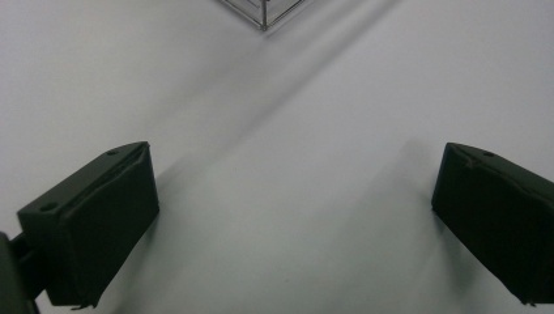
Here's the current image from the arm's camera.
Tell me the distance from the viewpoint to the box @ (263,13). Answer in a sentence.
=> Its depth is about 12.3 centimetres.
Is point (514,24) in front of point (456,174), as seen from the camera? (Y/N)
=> N
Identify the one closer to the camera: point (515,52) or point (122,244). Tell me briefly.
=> Looks like point (122,244).
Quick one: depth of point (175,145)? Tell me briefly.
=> Somewhere near 10.4 centimetres.
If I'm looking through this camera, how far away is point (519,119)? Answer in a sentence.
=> It's about 11.1 centimetres away.
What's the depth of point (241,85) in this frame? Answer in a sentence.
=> Point (241,85) sits about 11.5 centimetres away.
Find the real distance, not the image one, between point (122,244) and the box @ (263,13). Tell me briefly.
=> Close to 10.5 centimetres.
